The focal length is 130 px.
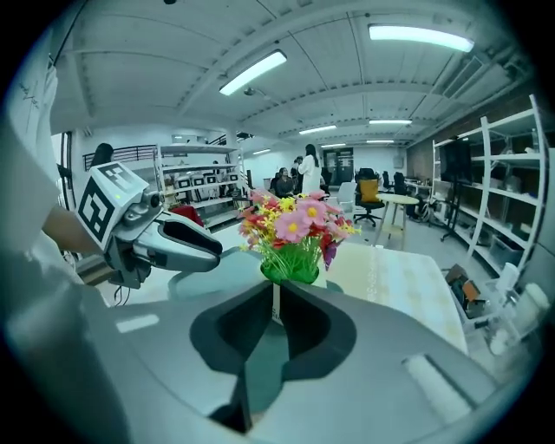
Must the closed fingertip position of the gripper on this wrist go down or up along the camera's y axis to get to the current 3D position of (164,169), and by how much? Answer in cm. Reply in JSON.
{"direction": "up", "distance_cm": 92.3}

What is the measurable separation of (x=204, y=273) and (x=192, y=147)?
9.764 feet

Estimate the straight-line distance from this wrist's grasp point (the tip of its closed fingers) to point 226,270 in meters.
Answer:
0.259

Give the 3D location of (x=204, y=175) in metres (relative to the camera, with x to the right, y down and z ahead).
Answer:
(-1.695, -0.997, 2.730)

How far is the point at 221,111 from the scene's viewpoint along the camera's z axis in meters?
2.815

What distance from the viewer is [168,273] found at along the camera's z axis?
298 millimetres

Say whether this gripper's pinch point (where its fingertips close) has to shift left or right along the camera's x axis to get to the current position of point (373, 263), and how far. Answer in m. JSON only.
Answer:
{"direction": "right", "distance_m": 0.258}

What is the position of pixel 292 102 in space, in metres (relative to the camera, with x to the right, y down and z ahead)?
(0.371, -2.853, 2.601)

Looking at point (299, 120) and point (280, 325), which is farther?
point (299, 120)

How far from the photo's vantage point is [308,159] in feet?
6.881

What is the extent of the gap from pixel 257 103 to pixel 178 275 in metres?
3.946

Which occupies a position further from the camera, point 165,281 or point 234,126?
point 234,126

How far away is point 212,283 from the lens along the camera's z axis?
10.76 inches

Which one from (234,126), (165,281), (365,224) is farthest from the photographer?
(234,126)

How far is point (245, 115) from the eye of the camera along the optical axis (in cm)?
330.9

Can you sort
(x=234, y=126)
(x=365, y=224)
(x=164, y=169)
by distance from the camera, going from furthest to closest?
(x=234, y=126) > (x=365, y=224) > (x=164, y=169)

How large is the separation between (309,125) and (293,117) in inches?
40.04

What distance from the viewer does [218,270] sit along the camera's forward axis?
0.320m

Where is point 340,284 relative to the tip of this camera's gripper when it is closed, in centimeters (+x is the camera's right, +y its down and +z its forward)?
(13.9, 8.6, 13.7)

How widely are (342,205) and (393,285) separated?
7.015 feet

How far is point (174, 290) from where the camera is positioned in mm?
238

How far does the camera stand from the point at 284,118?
367.5cm

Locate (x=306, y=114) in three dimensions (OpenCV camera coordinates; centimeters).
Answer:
(90.9, -326.5, 345.1)

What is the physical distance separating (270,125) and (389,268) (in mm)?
5292

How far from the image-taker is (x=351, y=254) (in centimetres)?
34.3

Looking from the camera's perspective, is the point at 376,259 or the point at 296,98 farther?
the point at 296,98

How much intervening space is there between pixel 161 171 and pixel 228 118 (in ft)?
8.853
